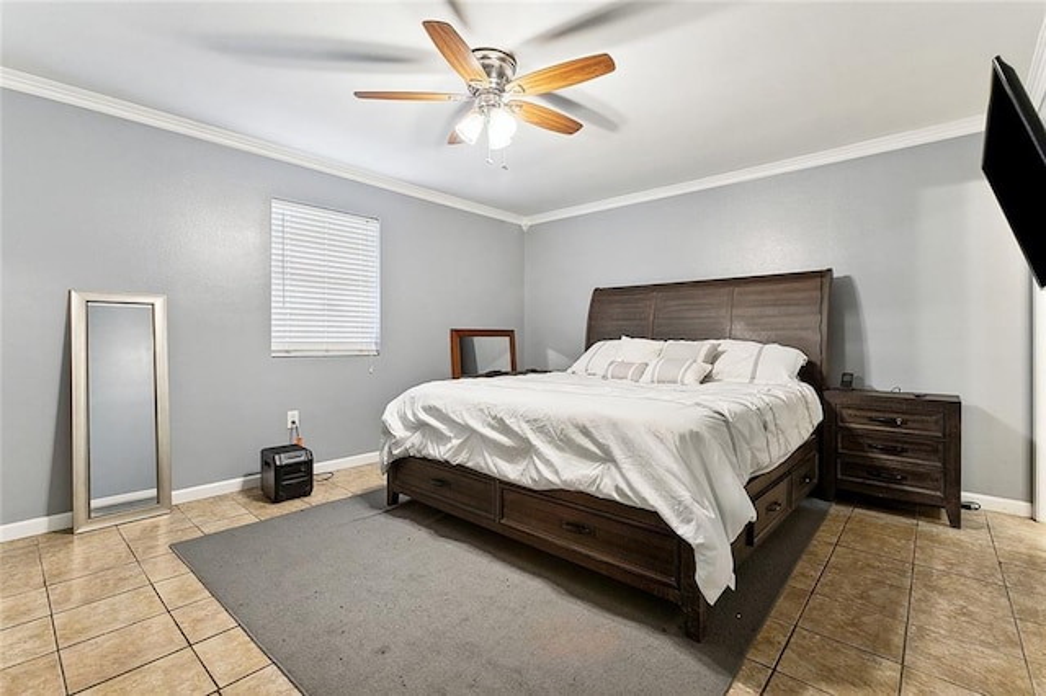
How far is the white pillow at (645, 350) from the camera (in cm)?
392.2
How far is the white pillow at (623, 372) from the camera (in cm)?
361.1
